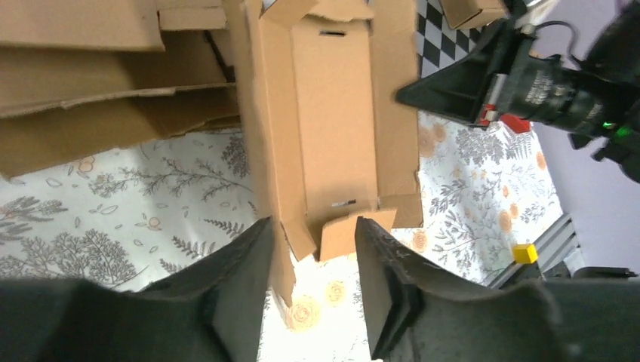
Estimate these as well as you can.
Relative to the camera, the point at (292, 345) sits at a depth of 30.0cm.
From where the picture was taken, the point at (491, 231) is about 51.6cm away.
Going straight from the point at (491, 231) to the point at (292, 345) covers 37.7cm.
The point at (558, 121) is at a depth of 31.4cm.
The point at (33, 265) lies at roughly 21.2cm from the camera.
The depth of the point at (522, 179) exceeds that of the point at (117, 224) by 36.2cm.
